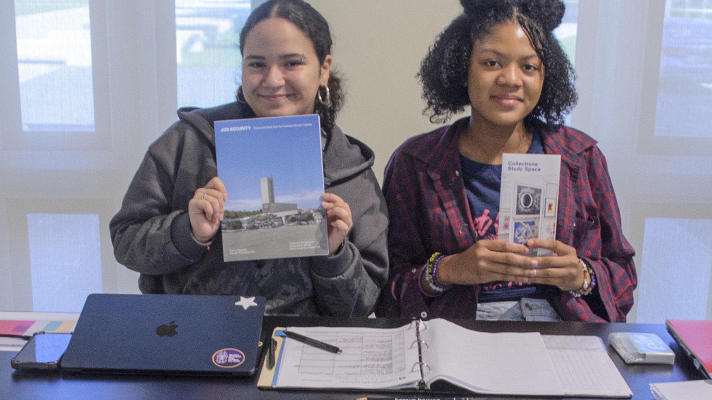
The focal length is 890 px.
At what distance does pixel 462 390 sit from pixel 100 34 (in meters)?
2.21

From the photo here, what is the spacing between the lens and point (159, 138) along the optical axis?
7.05 feet

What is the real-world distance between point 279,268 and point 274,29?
56cm

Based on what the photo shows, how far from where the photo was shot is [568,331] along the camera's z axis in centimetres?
188

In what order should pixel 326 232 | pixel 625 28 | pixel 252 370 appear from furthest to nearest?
pixel 625 28 → pixel 326 232 → pixel 252 370

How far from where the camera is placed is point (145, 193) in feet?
6.93

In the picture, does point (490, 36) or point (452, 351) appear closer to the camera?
point (452, 351)

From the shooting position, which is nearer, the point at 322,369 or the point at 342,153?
the point at 322,369

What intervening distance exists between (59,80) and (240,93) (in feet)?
4.42

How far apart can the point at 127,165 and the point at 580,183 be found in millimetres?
1810

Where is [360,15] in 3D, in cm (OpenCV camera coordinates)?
(2, -64, 311)

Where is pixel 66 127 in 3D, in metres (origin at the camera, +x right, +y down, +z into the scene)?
(-1.06, -0.26, 3.34)

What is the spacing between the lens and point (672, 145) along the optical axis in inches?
129

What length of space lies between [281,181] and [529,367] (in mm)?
648

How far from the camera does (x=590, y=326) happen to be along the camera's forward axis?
75.1 inches

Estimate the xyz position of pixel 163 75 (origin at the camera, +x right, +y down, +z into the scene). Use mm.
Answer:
(-699, -451, 3296)

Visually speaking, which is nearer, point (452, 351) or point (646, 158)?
point (452, 351)

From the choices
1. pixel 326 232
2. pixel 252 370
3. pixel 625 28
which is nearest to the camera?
pixel 252 370

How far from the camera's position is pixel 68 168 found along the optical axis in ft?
11.1

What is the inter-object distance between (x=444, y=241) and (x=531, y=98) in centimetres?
42

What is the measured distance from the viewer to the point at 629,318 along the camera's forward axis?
3.47 meters

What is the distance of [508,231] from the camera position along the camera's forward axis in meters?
1.95

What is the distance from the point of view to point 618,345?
5.82 ft
